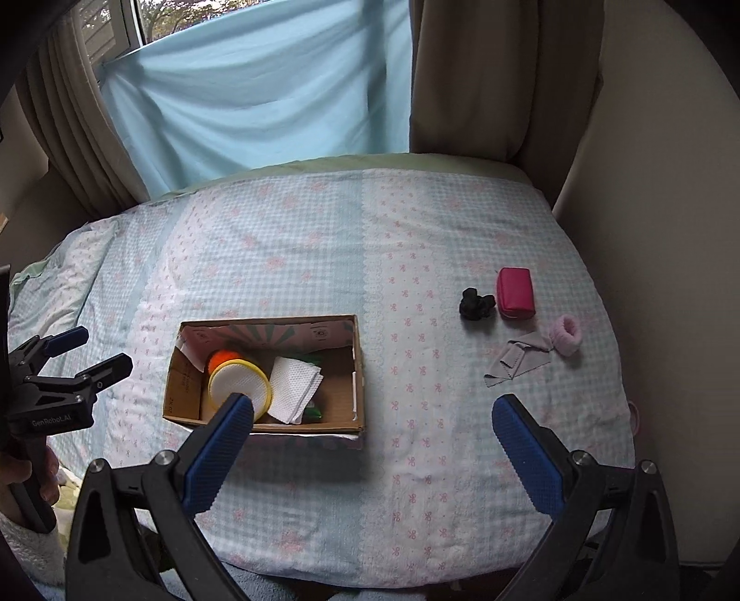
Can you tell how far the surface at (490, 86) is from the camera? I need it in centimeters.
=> 54.8 cm.
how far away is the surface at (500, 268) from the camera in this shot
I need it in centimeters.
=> 55.8 cm.
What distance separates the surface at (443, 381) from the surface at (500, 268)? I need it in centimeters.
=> 28.2 cm.
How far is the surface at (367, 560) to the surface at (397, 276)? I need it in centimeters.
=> 52.1 cm.
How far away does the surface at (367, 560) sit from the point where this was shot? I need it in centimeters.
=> 31.3 cm.
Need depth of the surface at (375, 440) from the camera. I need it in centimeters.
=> 41.5 cm.
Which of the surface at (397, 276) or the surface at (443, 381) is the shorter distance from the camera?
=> The surface at (443, 381).
